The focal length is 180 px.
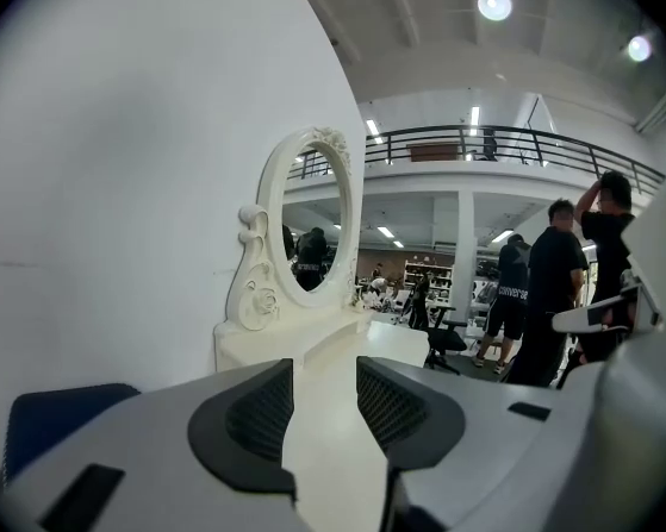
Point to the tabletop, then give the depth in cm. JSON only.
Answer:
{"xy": [334, 376], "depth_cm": 43.8}

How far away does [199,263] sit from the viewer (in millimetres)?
324

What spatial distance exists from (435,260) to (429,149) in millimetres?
3067

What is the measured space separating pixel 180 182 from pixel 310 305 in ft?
1.653

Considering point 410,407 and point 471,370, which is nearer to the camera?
point 410,407

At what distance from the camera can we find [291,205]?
1.794 feet

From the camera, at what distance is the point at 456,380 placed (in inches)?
2.67

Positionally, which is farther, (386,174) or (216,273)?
(386,174)

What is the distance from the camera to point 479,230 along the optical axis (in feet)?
10.668

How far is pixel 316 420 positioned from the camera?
28.0cm

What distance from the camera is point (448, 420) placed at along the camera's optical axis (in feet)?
0.145

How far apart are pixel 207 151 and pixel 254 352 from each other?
445 millimetres

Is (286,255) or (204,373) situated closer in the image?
(204,373)

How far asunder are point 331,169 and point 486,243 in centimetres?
421.4

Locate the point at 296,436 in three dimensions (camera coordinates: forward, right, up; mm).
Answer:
(237, -62, -300)

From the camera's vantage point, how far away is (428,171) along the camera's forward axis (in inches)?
94.07

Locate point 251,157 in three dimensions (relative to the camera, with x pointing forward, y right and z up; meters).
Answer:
(0.401, -0.206, 0.283)

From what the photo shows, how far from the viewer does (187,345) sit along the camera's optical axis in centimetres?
29.4
